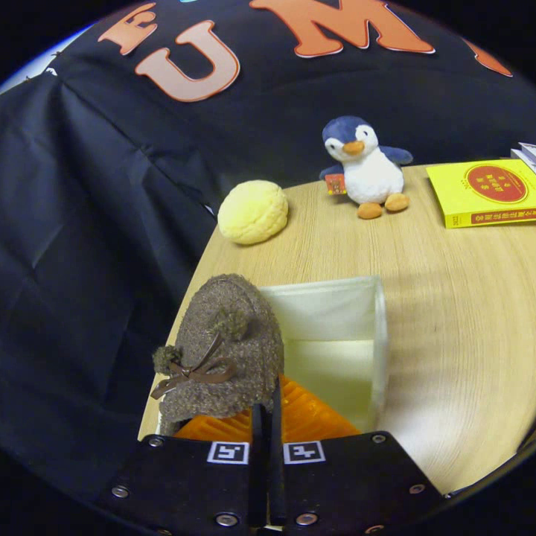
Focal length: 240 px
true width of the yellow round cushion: 14.3 centimeters.
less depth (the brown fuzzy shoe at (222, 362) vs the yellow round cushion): The brown fuzzy shoe.
